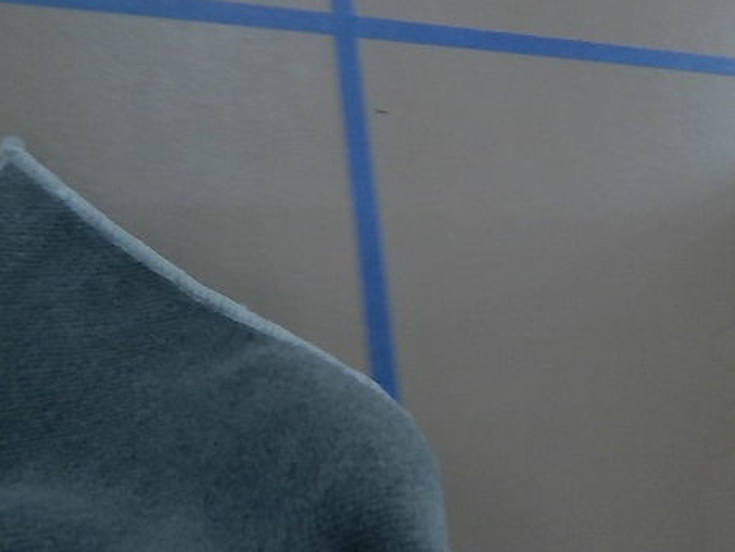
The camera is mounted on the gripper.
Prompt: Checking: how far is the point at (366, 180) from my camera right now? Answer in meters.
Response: The distance between the lens and the point at (366, 180) is 0.280 meters.

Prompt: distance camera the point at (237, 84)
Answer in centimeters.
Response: The z-distance from the camera to the point at (237, 84) is 27.2 centimeters.

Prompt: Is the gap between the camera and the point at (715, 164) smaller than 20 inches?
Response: yes

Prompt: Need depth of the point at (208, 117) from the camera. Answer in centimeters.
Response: The distance between the lens and the point at (208, 117) is 26.4 centimeters.

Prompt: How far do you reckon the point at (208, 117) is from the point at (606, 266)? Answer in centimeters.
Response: The real-world distance between the point at (208, 117) and the point at (606, 266) is approximately 17.2 centimeters.

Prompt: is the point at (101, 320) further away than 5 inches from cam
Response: yes

